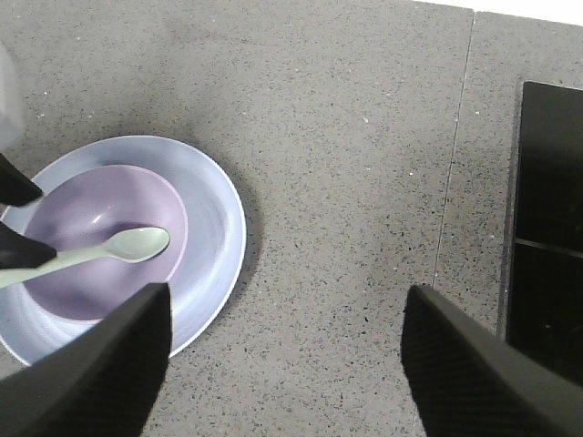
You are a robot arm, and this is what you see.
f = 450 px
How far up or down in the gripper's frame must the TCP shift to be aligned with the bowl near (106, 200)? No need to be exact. 7 cm down
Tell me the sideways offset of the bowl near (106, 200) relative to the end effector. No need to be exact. 16 cm left
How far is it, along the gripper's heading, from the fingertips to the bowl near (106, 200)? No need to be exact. about 28 cm
